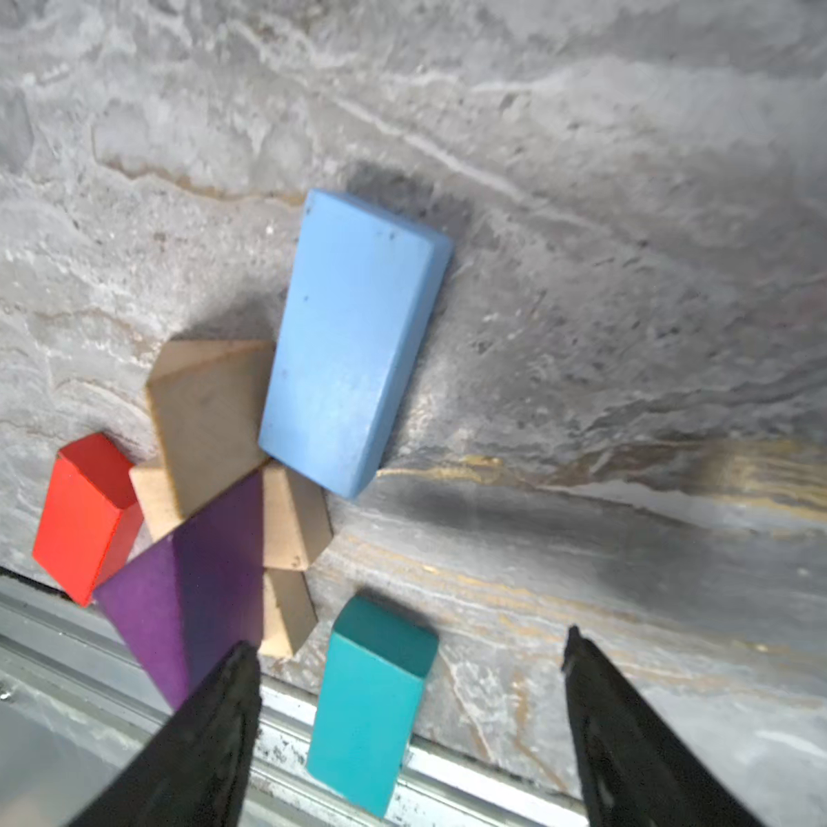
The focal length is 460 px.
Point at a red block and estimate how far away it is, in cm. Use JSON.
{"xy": [86, 515], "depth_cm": 15.5}
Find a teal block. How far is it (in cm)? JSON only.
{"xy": [369, 701], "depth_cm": 13.0}
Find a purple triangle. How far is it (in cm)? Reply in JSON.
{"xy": [198, 588], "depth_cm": 10.9}
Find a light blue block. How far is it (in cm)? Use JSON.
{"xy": [355, 344], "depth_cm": 10.2}
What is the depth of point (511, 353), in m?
0.104
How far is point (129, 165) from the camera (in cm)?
12.6
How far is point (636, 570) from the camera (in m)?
0.107
